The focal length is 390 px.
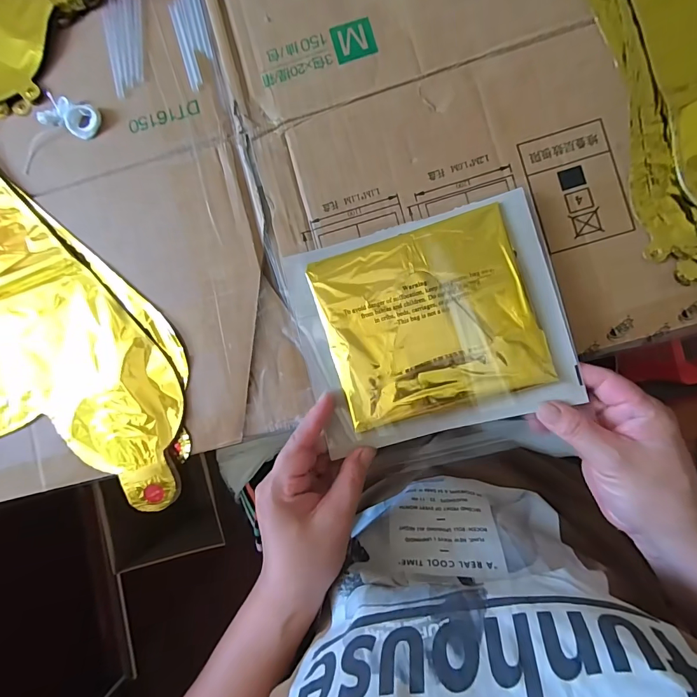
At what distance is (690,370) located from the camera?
526 mm

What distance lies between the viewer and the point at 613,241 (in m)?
0.299

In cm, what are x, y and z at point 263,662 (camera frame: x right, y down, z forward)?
(-5.6, 20.6, 25.7)

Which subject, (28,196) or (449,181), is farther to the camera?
(28,196)

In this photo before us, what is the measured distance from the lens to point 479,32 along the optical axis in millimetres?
311

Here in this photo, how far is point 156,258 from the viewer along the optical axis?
332 millimetres

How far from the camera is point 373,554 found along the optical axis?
31.3cm

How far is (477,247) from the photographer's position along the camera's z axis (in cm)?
29.4

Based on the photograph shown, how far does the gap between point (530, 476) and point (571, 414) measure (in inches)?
5.87

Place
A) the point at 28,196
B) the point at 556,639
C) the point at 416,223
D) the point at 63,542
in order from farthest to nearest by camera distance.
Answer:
the point at 63,542 → the point at 28,196 → the point at 416,223 → the point at 556,639

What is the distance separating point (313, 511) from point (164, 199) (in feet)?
0.924

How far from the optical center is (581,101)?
302mm

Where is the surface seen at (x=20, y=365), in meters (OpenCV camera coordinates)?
(-0.279, 0.015, 0.333)

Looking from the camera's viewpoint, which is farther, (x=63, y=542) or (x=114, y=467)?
(x=63, y=542)

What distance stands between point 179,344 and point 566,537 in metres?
0.371

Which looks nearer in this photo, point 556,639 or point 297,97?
point 556,639

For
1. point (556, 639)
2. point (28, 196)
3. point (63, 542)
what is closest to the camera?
point (556, 639)

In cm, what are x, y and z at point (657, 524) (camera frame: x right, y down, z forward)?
(19.1, 10.9, 24.3)

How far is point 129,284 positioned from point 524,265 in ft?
1.053

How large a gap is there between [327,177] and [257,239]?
3.01 inches

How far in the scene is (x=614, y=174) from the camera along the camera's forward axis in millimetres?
298

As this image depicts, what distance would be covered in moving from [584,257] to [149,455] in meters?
0.376

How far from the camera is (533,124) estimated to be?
0.306 meters
